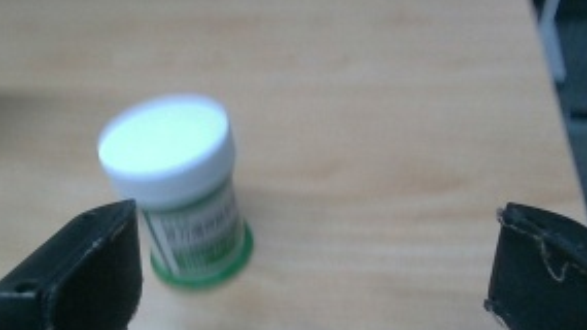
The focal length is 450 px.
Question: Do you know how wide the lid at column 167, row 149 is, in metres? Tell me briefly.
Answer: The lid at column 167, row 149 measures 0.038 m across.

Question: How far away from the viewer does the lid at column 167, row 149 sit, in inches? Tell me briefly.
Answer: In this image, the depth of the lid at column 167, row 149 is roughly 5.2 in.

